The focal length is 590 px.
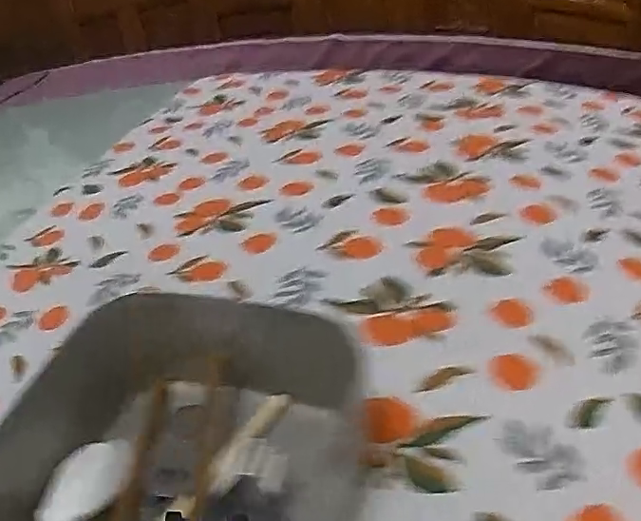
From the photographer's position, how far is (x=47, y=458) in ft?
0.687

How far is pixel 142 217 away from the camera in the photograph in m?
0.412

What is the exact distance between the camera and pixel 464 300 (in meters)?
0.294

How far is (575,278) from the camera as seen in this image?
30.1 cm

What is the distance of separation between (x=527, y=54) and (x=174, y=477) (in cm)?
99.2

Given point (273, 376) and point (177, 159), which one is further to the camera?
point (177, 159)

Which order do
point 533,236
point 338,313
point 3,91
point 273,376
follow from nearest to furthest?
point 273,376 < point 338,313 < point 533,236 < point 3,91

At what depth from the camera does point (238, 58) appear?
1.139 meters

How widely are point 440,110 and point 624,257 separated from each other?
0.774 ft

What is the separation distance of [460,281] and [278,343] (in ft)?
0.398

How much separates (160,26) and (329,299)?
4.240 ft

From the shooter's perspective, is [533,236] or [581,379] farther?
[533,236]

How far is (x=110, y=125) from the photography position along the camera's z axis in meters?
0.607

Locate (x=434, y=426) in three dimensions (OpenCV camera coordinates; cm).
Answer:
(4.9, 6.6, 23.3)

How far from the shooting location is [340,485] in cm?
21.1

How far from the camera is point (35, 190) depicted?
50.5 centimetres

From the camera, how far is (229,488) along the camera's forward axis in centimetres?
19.7

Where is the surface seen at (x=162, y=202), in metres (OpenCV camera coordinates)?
(-0.116, -0.046, 0.427)

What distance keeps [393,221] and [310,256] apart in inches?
2.34

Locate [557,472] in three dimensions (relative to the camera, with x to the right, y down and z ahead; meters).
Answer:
(0.097, 0.076, 0.207)

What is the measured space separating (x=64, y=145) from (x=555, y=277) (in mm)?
511

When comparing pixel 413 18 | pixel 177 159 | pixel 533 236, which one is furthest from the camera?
pixel 413 18

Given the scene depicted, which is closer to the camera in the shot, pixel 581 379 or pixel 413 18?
pixel 581 379
